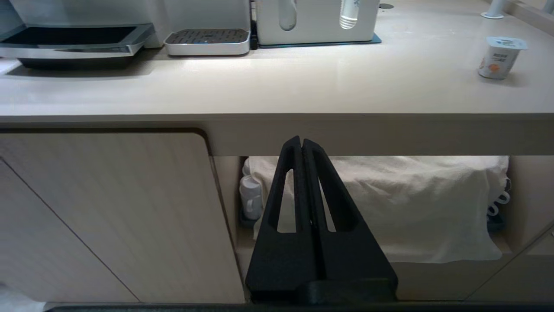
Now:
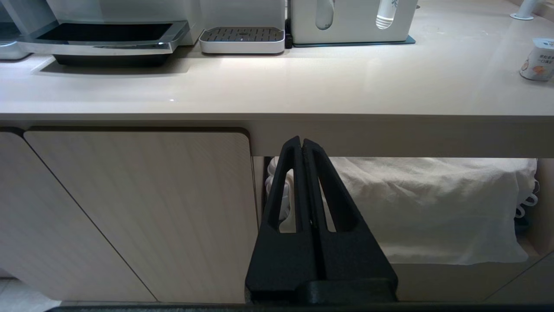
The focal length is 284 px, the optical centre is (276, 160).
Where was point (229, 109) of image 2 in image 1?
[183, 110]
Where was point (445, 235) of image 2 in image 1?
[419, 233]
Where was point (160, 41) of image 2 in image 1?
[123, 44]
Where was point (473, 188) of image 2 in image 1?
[445, 187]
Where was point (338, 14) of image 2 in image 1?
[302, 15]
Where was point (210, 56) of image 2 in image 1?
[176, 58]
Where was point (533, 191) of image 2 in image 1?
[505, 189]
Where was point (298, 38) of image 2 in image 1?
[264, 39]
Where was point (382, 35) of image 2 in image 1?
[348, 35]
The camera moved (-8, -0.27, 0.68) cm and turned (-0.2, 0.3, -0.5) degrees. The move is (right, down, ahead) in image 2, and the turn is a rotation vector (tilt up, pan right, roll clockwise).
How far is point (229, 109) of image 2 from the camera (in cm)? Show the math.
Same point in image 1: (183, 110)
Lens distortion: small
Corrected for the turn = (183, 110) rotated by (0.2, -0.3, 0.5) degrees = (182, 108)
Shift in x = 182 - 229 = -47 px
Pixels from centre = 182 - 276 = -94 px
Depth = (focal length * move right - pixels from centre * move ahead) / shift = (284 * (-8) - (-94) * 0.68) / (-47) = (-2272 - (-63.92)) / (-47) = -2208.08 / (-47) = 47.0 cm
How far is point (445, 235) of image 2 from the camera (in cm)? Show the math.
Same point in image 1: (419, 233)
Lens distortion: small
Corrected for the turn = (419, 233) rotated by (0.2, -0.3, 0.5) degrees = (416, 233)
Shift in x = 416 - 445 = -29 px
Pixels from centre = 416 - 276 = 140 px
Depth = (focal length * move right - pixels from centre * move ahead) / shift = (284 * (-8) - 140 * 0.68) / (-29) = (-2272 - 95.2) / (-29) = -2367.2 / (-29) = 81.6 cm
